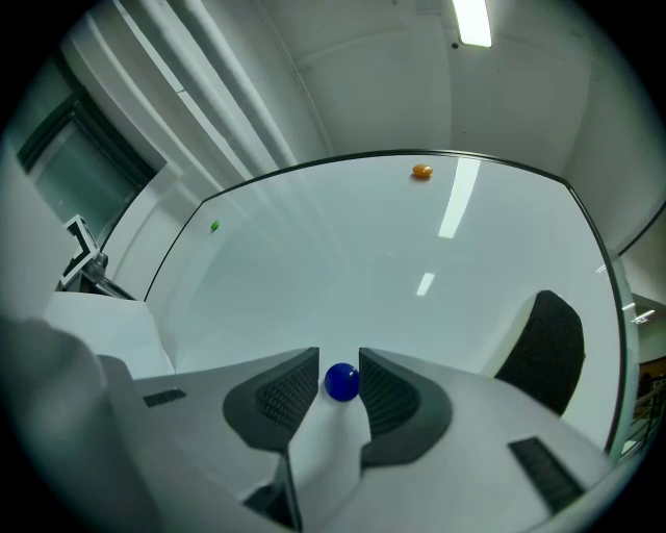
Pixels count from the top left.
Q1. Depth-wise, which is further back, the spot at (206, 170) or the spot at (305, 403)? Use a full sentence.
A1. Looking at the spot at (206, 170) and the spot at (305, 403), the one further back is the spot at (206, 170).

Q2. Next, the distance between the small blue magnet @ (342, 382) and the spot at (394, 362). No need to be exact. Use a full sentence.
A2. The real-world distance between the small blue magnet @ (342, 382) and the spot at (394, 362) is approximately 4 cm.

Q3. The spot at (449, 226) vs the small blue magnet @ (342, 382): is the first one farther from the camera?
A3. Yep.

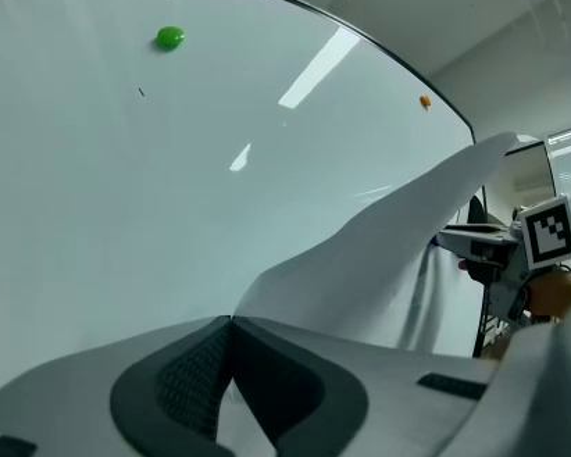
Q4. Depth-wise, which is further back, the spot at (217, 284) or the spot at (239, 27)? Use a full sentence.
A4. Looking at the spot at (217, 284) and the spot at (239, 27), the one further back is the spot at (239, 27).

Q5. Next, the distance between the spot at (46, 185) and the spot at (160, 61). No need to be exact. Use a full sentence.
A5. The real-world distance between the spot at (46, 185) and the spot at (160, 61) is approximately 16 cm.

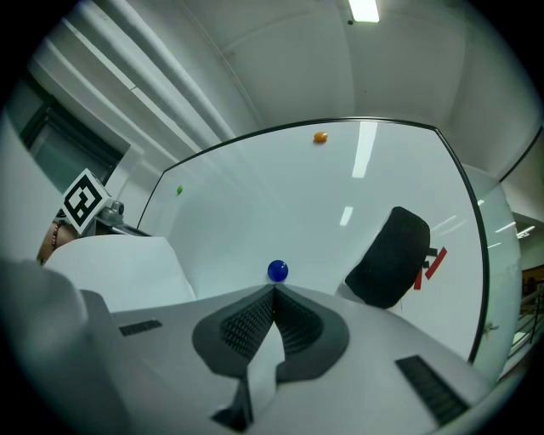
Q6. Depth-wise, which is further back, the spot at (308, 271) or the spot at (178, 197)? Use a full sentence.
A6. Looking at the spot at (308, 271) and the spot at (178, 197), the one further back is the spot at (178, 197).

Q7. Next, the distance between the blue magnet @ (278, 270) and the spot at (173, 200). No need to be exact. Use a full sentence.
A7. The real-world distance between the blue magnet @ (278, 270) and the spot at (173, 200) is approximately 45 cm.

